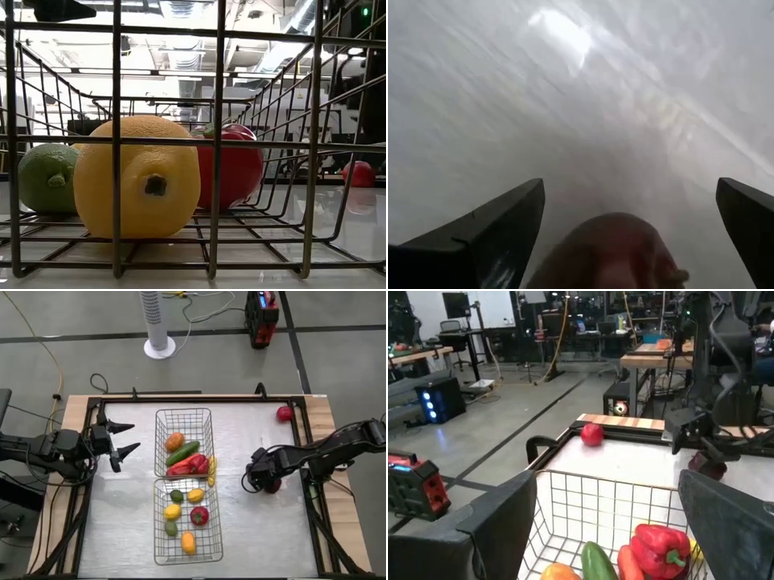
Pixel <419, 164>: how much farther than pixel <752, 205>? Around 6.7 cm
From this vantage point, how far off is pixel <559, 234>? Around 15.0 cm
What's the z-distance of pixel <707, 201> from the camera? Around 14.4 cm
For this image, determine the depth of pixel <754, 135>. Around 13.8 cm
